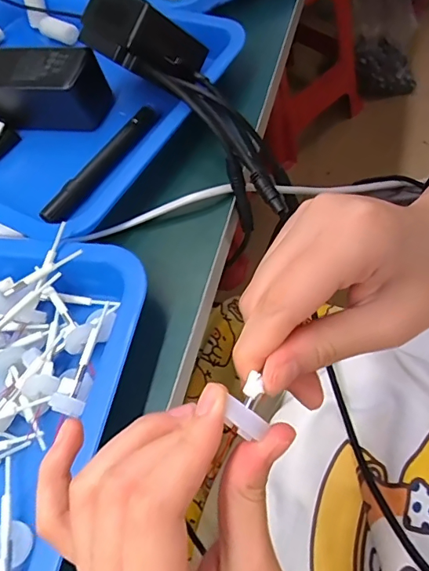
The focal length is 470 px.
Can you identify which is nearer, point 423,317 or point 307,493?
point 423,317

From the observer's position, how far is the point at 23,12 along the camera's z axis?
50.5 cm

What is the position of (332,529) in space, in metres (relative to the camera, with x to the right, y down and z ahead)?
(0.088, 0.179, 0.351)

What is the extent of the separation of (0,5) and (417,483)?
607 mm

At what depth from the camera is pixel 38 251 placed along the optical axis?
0.315 metres

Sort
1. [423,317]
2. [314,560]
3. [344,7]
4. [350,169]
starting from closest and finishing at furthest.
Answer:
[423,317]
[314,560]
[344,7]
[350,169]

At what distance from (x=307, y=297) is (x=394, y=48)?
1.523 metres

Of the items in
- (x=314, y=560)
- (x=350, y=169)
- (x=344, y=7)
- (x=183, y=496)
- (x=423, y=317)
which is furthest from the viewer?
(x=350, y=169)

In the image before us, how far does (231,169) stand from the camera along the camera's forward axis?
331 mm

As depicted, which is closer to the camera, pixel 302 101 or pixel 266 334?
pixel 266 334

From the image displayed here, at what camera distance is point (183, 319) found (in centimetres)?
31.3

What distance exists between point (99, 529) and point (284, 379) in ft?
0.244

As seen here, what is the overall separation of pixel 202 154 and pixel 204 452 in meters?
0.278

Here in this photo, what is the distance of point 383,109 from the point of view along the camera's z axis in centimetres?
139.8

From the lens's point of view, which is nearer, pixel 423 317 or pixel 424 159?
pixel 423 317

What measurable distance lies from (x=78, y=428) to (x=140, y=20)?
287mm

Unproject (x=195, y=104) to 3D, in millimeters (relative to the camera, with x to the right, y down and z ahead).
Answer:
(-13, -129, 325)

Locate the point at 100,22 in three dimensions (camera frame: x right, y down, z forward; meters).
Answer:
(-0.088, -0.205, 0.358)

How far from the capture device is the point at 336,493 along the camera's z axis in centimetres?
35.6

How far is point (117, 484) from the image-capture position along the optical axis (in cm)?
15.4

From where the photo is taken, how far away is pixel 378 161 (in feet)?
4.485

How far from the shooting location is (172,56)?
36.6 centimetres

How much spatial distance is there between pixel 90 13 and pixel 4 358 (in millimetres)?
274
